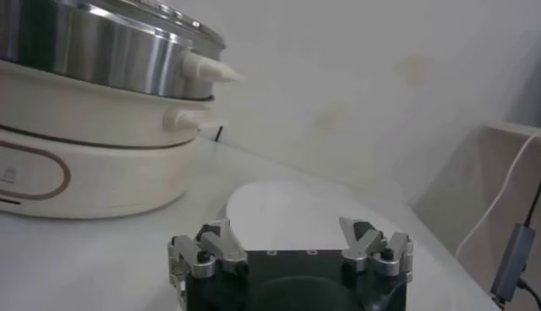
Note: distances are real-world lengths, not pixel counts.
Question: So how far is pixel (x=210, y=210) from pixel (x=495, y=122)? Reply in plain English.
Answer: Pixel (x=495, y=122) lies at a distance from pixel (x=210, y=210) of about 66.4 cm.

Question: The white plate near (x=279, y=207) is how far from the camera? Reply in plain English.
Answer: Along the camera's viewing axis, the white plate near (x=279, y=207) is 44.4 cm out.

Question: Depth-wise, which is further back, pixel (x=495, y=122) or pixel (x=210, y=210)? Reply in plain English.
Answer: Of pixel (x=495, y=122) and pixel (x=210, y=210), the one sitting further away is pixel (x=495, y=122).

